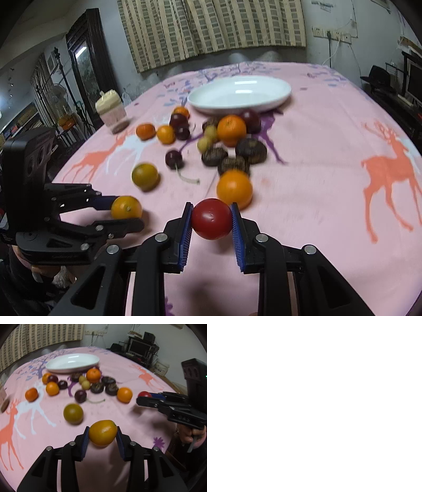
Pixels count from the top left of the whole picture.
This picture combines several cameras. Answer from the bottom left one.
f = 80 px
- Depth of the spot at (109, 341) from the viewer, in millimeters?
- 1083 mm.
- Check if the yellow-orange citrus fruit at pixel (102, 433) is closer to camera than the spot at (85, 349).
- Yes
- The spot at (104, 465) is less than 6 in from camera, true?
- Yes
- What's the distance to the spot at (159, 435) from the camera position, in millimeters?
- Close to 129 mm.
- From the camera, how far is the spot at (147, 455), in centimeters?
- Estimated at 5.9 cm.
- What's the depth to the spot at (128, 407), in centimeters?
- Approximately 18.6 cm.
